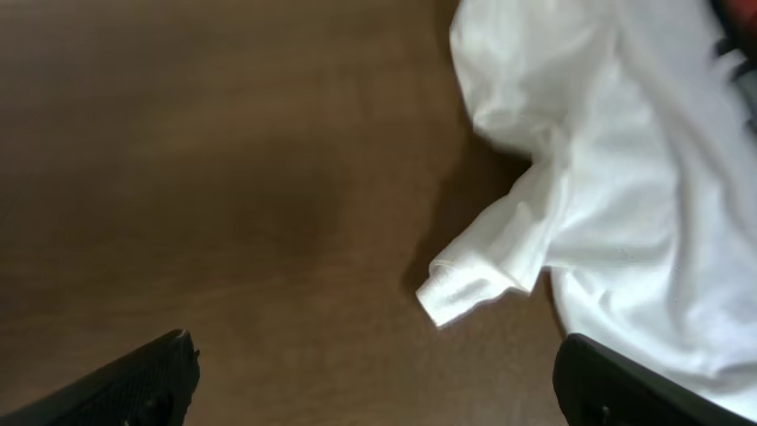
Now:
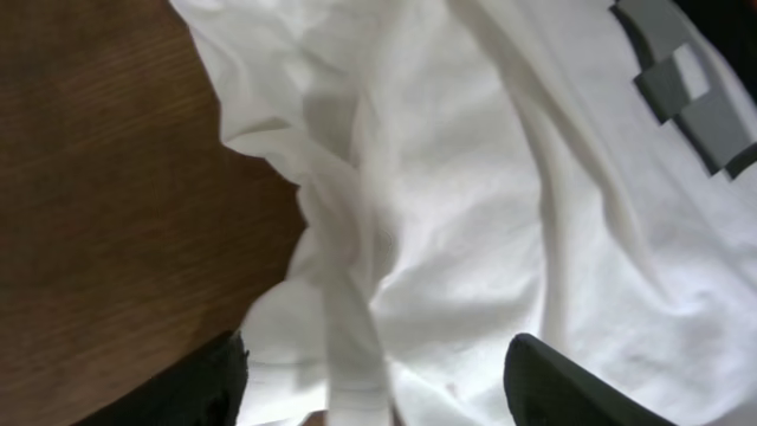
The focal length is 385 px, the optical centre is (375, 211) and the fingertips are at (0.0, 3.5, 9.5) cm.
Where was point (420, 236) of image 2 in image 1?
[596, 193]
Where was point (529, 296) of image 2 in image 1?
[665, 246]
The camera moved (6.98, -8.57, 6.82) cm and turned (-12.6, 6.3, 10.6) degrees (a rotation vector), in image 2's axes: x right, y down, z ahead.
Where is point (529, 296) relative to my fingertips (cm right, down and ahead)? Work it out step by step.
In image 1: (665, 246)
Lens distortion: small
With the camera's turn undone = (665, 246) rotated by (12.6, -6.3, -10.6) degrees = (602, 114)
Shift in y = 114 - 296 = -182 px
Pixels from centre = 114 - 211 = -97 px
Depth = (focal length * move down - pixels from centre * move ahead) / shift = (385 * (-8.57) - (-97) * 6.82) / (-182) = (-3299.45 - (-661.54)) / (-182) = -2637.91 / (-182) = 14.5 cm
Right of the camera = (x - centre x) * depth / focal length = (529 - 375) * 14.5 / 385 = 5.8 cm
Down from the camera = (y - centre y) * depth / focal length = (296 - 211) * 14.5 / 385 = 3.2 cm
Offset = (right, down, depth) - fingertips = (5.8, 3.2, 14.5) - (0.0, 3.5, 9.5) = (5.8, -0.3, 5.0) cm
Is that point where the fingertips would close? no
